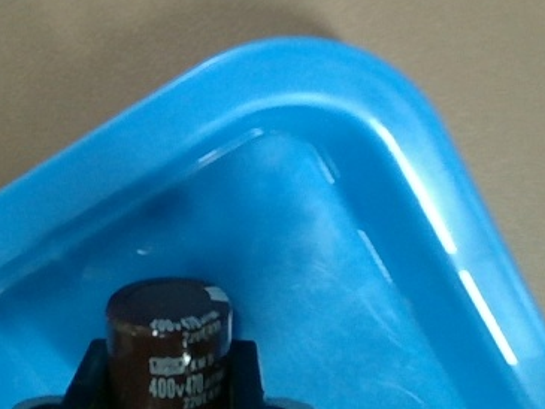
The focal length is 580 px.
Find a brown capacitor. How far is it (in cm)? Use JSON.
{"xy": [170, 387], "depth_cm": 12.7}
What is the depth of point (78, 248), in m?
0.155
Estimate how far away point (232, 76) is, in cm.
11.5
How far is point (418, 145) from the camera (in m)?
0.119
